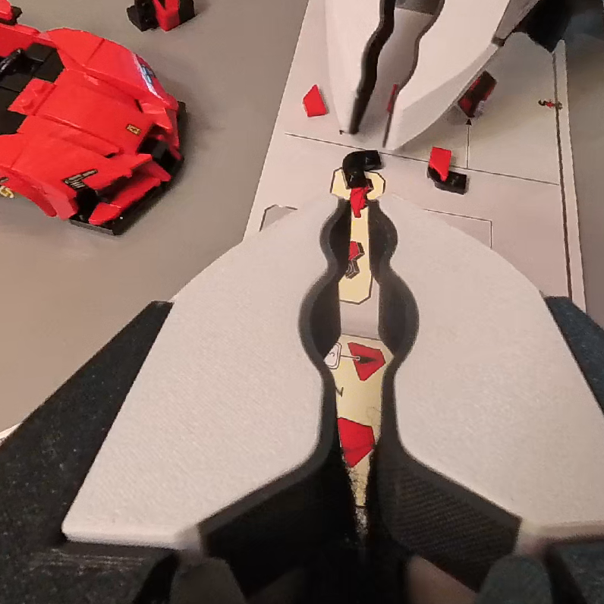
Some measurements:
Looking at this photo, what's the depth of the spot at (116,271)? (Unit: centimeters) approx. 21.5 cm
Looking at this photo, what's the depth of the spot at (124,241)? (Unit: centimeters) approx. 22.0 cm
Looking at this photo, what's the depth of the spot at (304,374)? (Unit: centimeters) approx. 8.5 cm
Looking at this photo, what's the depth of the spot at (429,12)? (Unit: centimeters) approx. 28.2 cm
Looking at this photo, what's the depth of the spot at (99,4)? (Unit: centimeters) approx. 27.0 cm
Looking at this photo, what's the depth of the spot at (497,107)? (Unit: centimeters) approx. 25.8 cm
